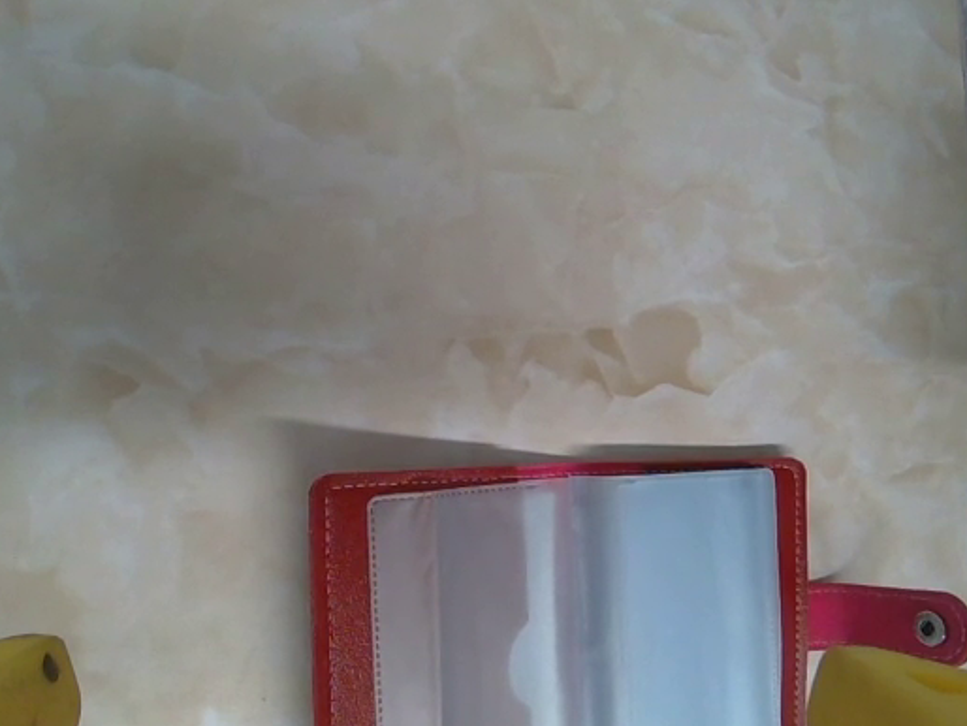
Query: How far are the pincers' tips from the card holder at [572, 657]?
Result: 0.122 meters.
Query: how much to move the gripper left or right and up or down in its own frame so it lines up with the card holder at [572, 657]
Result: Right 0.036 meters / down 0.080 meters.
